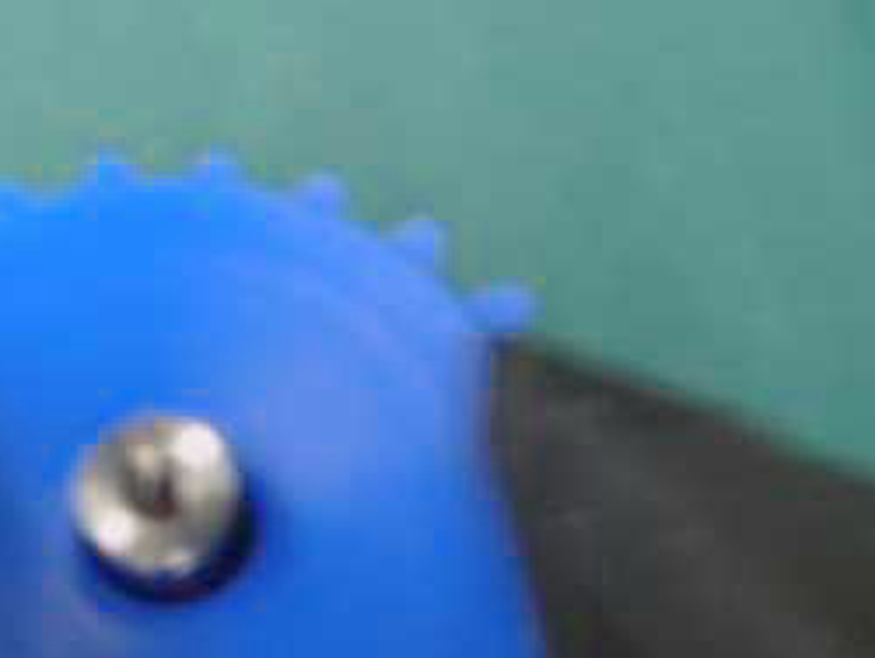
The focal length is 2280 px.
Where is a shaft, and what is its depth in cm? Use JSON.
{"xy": [155, 491], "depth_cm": 16.6}
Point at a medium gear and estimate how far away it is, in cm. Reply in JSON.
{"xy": [162, 645], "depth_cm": 16.5}
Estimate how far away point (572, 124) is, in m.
0.233
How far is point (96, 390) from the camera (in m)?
0.174
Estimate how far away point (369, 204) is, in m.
0.230
